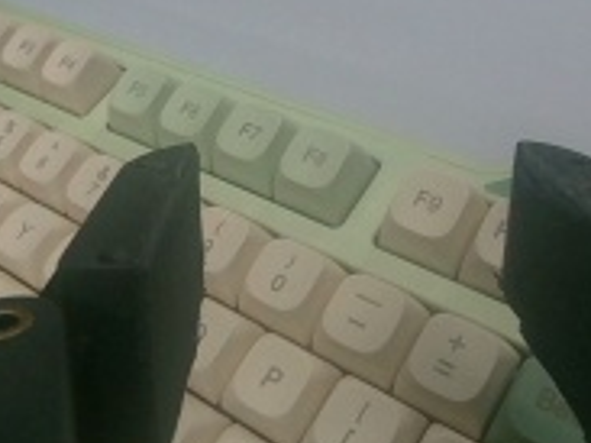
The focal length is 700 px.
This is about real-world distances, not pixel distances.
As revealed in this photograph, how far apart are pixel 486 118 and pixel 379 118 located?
0.104 ft

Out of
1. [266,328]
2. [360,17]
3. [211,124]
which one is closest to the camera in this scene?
[266,328]

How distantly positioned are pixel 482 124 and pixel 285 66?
7.1cm

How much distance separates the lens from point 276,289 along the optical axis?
0.465ft

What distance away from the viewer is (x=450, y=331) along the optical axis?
12.7 cm

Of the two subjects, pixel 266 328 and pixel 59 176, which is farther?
pixel 59 176

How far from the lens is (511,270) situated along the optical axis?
10.2 cm

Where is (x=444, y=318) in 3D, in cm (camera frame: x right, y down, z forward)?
(2.7, 1.8, 12.9)

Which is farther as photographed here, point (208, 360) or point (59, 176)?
point (59, 176)

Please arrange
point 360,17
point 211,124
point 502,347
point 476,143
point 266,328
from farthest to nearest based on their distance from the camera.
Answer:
point 360,17
point 476,143
point 211,124
point 266,328
point 502,347

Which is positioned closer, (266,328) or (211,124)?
(266,328)

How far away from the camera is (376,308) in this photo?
134 mm

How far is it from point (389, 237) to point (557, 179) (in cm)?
5.8

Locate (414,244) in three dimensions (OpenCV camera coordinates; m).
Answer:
(0.024, 0.005, 0.142)

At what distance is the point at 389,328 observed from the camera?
0.430ft

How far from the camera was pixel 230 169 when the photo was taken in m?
0.17

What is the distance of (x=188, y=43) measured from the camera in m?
0.26

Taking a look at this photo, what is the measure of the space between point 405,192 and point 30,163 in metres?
0.10

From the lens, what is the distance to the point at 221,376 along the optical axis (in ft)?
0.46

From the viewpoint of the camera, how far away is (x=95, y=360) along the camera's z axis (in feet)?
0.25

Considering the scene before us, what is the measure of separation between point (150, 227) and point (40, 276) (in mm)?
91

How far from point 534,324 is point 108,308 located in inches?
2.22

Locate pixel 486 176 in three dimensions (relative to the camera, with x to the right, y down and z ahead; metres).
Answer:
(0.042, -0.010, 0.153)
